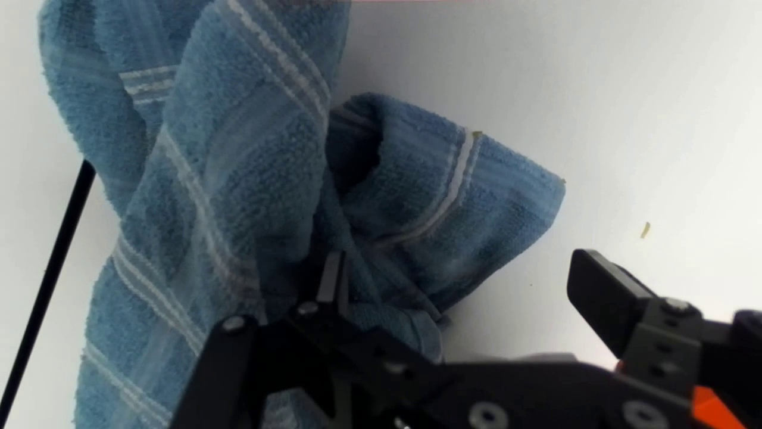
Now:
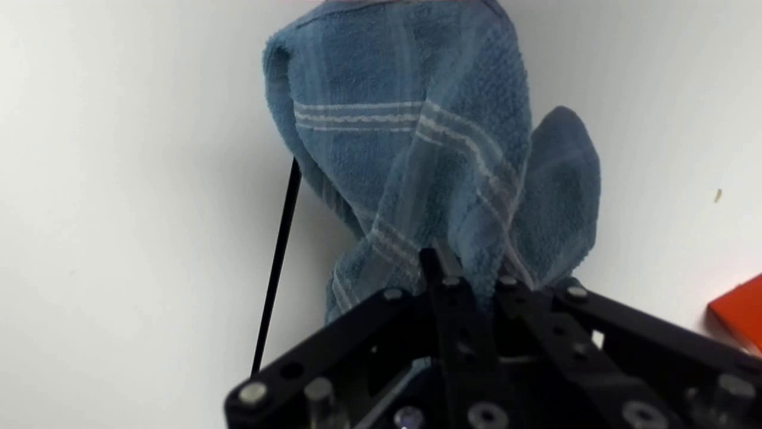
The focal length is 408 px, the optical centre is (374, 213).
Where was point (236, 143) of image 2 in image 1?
[22, 25]
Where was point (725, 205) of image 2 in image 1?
[651, 242]
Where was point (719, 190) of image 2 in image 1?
[647, 224]
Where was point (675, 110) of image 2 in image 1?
[615, 116]
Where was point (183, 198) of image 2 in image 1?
out of view
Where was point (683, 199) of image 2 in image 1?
[609, 228]
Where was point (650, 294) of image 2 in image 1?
[559, 341]
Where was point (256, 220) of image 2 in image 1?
[41, 155]
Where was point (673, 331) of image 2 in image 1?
on the gripper
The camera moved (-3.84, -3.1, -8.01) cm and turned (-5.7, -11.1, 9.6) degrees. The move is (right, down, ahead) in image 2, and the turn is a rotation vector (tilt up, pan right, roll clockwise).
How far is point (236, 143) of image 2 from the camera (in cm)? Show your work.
In image 1: (22, 25)
Lens distortion: small
Corrected for the turn = (22, 25) rotated by (5.7, 11.1, -9.6) degrees = (105, 54)
Shift in x = 105 − 236 = -131 px
Pixels from centre = 105 − 374 = -269 px
Depth = (focal length × move right − pixels from centre × move ahead) ÷ shift = (408 × (-3.84) − (-269) × (-8.01)) ÷ (-131) = (-1566.72 − 2154.69) ÷ (-131) = -3721.41 ÷ (-131) = 28.4 cm
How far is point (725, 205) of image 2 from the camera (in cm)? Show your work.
In image 1: (651, 242)
Lens distortion: small
Corrected for the turn = (651, 242) rotated by (5.7, 11.1, -9.6) degrees = (785, 141)
Shift in y = 141 − 205 = -64 px
Pixels from centre = 141 − 213 = -72 px
Depth = (focal length × move down − pixels from centre × move ahead) ÷ shift = (408 × (-3.1) − (-72) × (-8.01)) ÷ (-64) = (-1264.8 − 576.72) ÷ (-64) = -1841.52 ÷ (-64) = 28.8 cm
